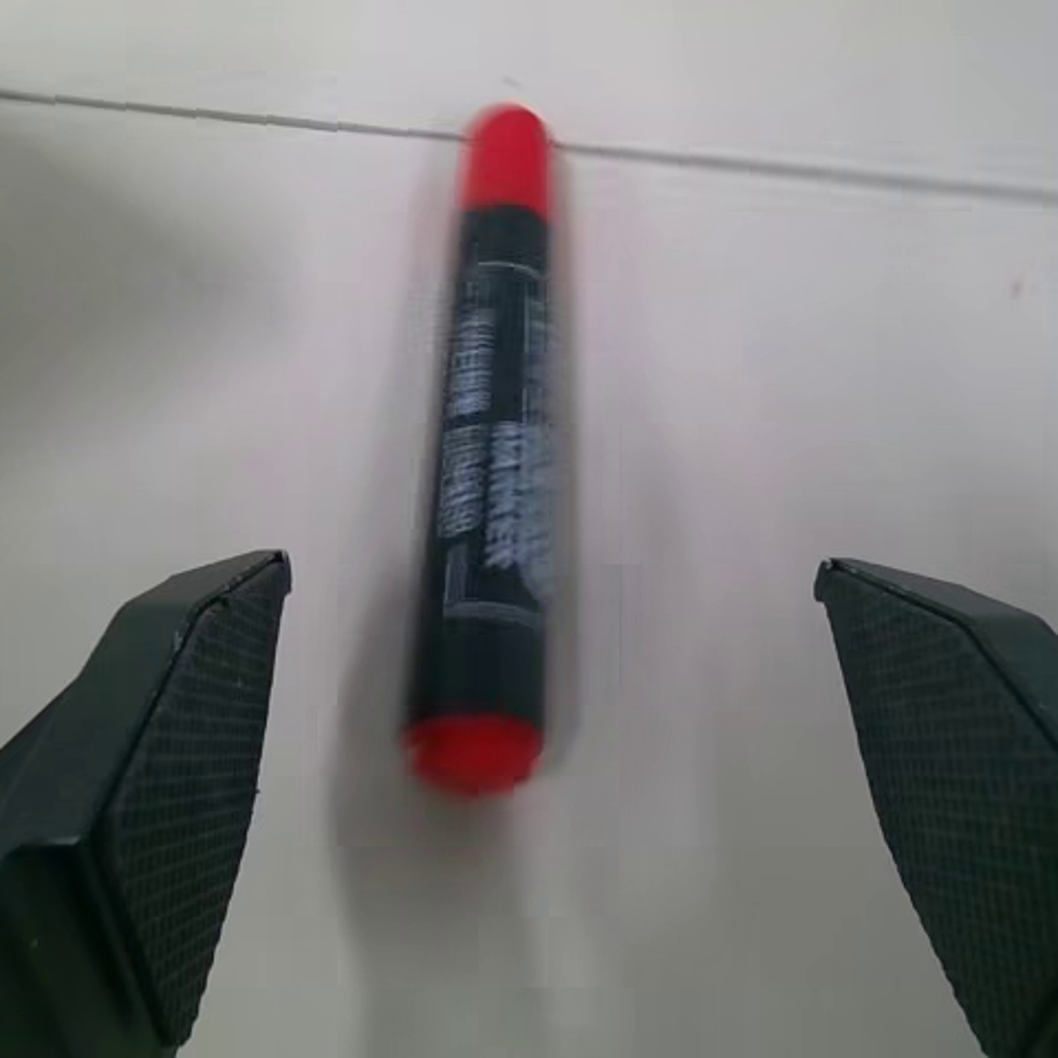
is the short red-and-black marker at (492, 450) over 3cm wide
No.
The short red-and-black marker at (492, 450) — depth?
Roughly 13.1cm.
